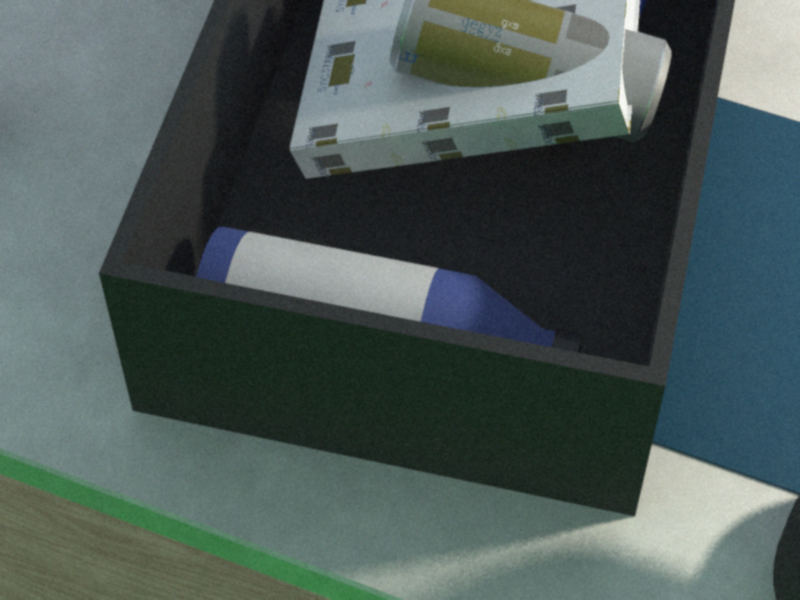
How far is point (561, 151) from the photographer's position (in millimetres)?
979

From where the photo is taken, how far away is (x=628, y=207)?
3.135ft

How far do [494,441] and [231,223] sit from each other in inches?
8.55

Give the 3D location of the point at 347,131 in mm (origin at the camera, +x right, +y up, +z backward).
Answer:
(-27, 85, -871)

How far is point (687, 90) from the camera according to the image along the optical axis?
100.5cm

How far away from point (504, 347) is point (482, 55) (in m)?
0.164

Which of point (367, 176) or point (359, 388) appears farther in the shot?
point (367, 176)

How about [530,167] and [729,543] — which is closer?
[729,543]

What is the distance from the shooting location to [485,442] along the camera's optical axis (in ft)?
2.707

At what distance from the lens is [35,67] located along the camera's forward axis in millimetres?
1021

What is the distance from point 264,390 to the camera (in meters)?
0.835

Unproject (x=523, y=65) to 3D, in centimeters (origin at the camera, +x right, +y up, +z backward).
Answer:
(6.0, 11.5, -84.5)

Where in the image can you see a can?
(521, 49)

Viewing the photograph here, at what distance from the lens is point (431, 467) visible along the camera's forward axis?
85.7 centimetres

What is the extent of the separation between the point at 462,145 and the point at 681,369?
6.51 inches

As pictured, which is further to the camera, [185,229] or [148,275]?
[185,229]

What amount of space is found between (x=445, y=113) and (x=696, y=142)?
0.406ft

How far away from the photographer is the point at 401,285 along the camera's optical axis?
2.772 feet
